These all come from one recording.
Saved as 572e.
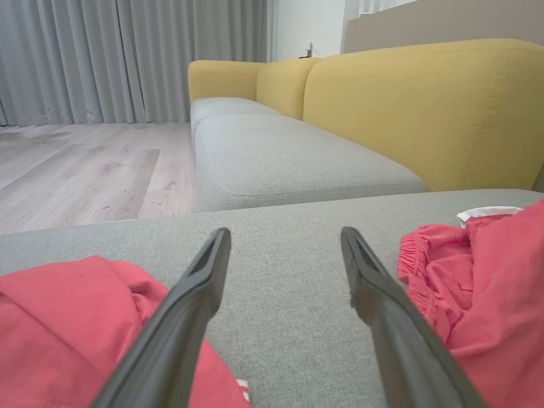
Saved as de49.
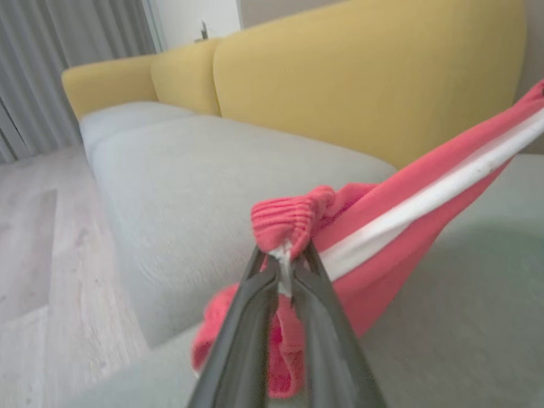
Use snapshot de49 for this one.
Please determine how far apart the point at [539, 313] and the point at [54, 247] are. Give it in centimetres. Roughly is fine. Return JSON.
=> {"estimate_cm": 144}
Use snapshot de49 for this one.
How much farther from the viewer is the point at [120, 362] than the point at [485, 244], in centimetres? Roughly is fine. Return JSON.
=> {"estimate_cm": 36}
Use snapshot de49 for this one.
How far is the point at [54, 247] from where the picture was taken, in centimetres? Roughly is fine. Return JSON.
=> {"estimate_cm": 113}
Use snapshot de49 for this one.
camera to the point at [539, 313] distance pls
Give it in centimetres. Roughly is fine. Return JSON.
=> {"estimate_cm": 20}
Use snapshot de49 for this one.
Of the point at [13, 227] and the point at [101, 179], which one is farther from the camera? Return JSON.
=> {"estimate": "point at [13, 227]"}
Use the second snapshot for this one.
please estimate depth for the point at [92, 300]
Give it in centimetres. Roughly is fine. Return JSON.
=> {"estimate_cm": 84}
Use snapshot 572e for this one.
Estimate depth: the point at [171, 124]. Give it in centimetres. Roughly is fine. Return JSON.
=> {"estimate_cm": 317}
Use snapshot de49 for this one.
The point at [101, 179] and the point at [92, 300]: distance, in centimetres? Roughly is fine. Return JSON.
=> {"estimate_cm": 37}
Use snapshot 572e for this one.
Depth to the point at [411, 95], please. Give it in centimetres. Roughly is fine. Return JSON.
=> {"estimate_cm": 80}
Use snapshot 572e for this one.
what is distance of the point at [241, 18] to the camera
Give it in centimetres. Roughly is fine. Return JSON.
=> {"estimate_cm": 318}
